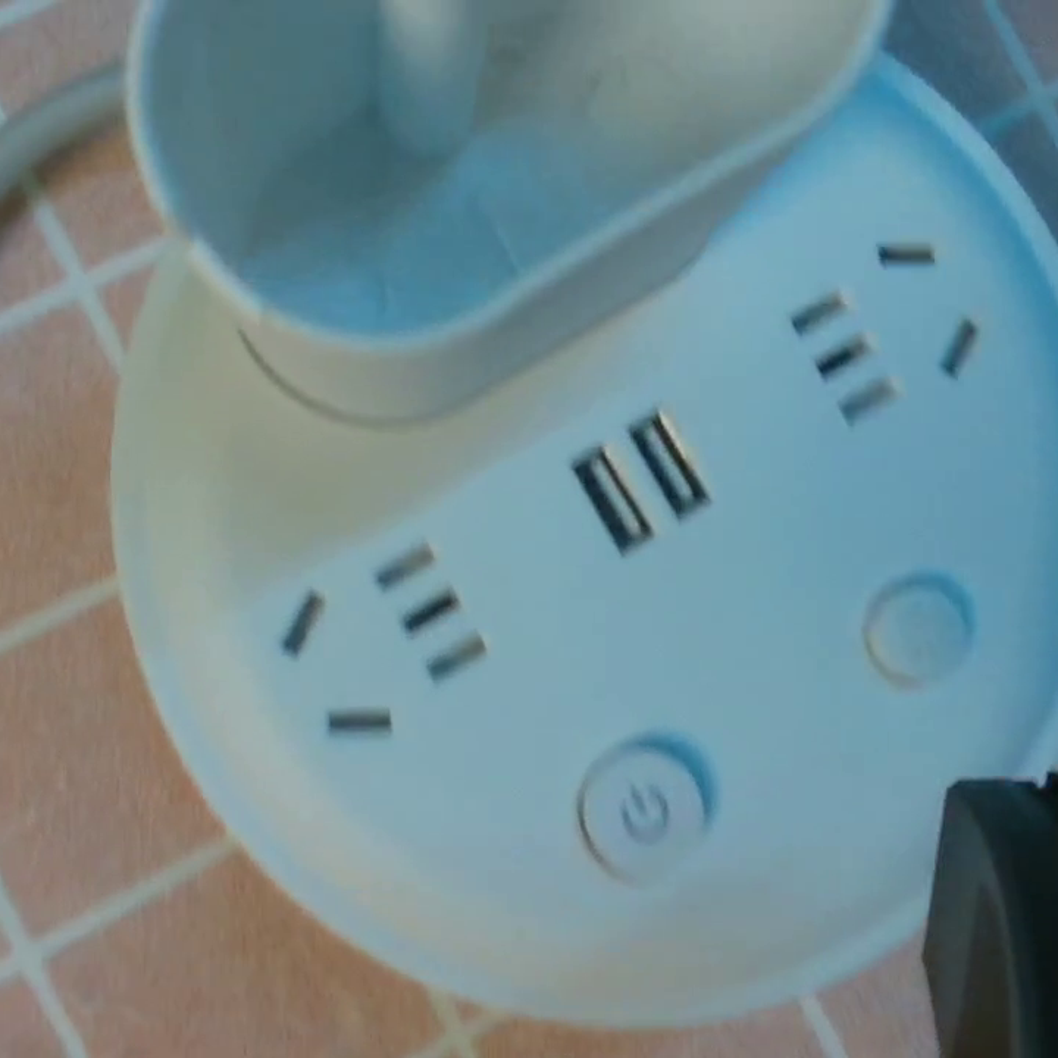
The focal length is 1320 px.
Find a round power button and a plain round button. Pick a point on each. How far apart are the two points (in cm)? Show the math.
Round power button: pixel (645, 807), depth ≈ 16.3 cm
Plain round button: pixel (917, 628), depth ≈ 17.1 cm
Offset in the image plane ≈ 4.2 cm
Depth offset = 17.1 − 16.3 = 0.8 cm
Total distance = √(offset in the image plane² + depth offset²) = √(4.2² + 0.8²) = 4.3 cm
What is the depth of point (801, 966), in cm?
16.7
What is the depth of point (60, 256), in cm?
18.3
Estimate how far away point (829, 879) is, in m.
0.17
